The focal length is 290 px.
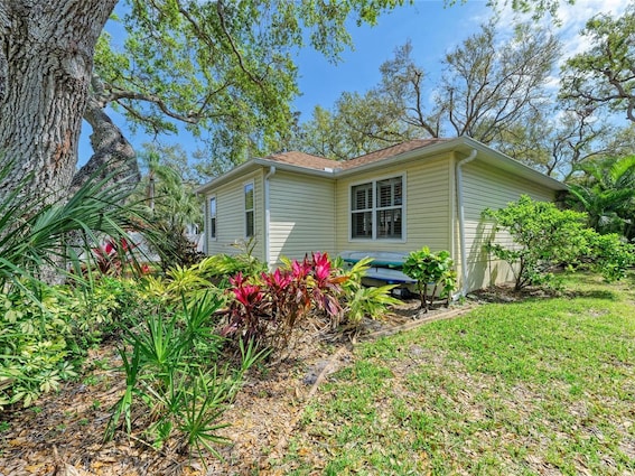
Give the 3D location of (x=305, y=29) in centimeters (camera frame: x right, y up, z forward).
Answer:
(-31, 542, 753)

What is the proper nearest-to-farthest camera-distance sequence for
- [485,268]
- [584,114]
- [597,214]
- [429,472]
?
[429,472]
[485,268]
[597,214]
[584,114]

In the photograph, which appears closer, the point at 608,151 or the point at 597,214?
the point at 597,214

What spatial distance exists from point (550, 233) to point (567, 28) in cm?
1296

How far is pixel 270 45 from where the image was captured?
8.04 metres

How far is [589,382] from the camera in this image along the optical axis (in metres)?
2.74

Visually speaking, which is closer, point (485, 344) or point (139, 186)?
point (139, 186)

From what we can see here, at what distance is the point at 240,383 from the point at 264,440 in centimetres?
51

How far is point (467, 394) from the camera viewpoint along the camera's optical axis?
103 inches

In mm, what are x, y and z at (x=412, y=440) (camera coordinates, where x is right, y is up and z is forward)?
(696, -1475, 2086)

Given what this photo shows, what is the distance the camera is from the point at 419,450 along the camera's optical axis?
2.00 m

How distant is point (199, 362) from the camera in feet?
9.45

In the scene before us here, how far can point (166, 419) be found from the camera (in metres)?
2.02

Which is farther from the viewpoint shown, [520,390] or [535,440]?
[520,390]

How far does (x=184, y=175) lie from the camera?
26.9 meters

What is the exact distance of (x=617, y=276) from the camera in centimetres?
561

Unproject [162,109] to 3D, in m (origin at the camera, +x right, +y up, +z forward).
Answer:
(-4.71, 3.94, 8.96)

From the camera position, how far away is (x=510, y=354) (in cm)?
333

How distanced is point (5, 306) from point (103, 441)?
119 centimetres

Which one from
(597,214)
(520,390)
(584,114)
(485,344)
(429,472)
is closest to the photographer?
(429,472)

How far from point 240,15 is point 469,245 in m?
8.04

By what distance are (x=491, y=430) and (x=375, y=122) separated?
17.9 m

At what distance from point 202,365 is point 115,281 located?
1.93 meters
